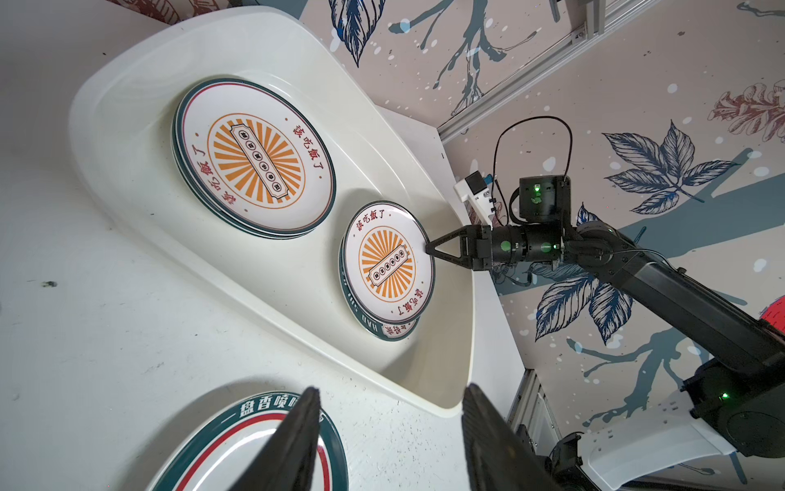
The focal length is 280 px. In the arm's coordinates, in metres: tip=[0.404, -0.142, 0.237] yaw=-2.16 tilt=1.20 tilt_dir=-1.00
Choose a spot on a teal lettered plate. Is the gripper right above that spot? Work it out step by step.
Teal lettered plate: at (395, 332)
Spot straight below the gripper: (191, 416)
Gap right in the image ≈ 0.226 m
Gap up in the image ≈ 0.102 m
Image right, in the arm's axes = (cos(yaw), sin(yaw)) = (cos(-2.16), sin(-2.16)) = (-0.556, -0.831)
Image up, in the arm's axes = (-sin(yaw), cos(yaw)) = (0.831, -0.556)
Move = gap right × image right + gap up × image up = 0.226 × (-0.556, -0.831) + 0.102 × (0.831, -0.556) = (-0.041, -0.245) m
Target = tip + move = (0.404, -0.142) + (-0.041, -0.245) = (0.363, -0.387) m
Distance to move = √((-0.041)² + (-0.245)²) = 0.248 m
Lined up (within 0.02 m)? 0.248 ≥ 0.02, so no
